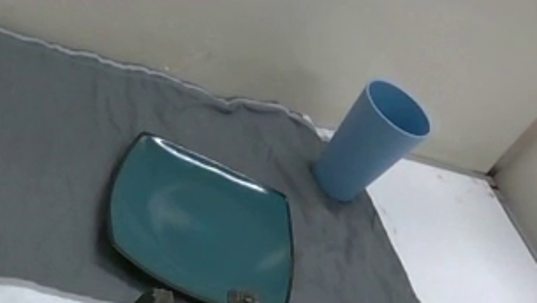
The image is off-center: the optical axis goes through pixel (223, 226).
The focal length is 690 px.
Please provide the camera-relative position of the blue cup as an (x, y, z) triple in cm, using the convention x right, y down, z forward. (16.7, -10.6, 71.1)
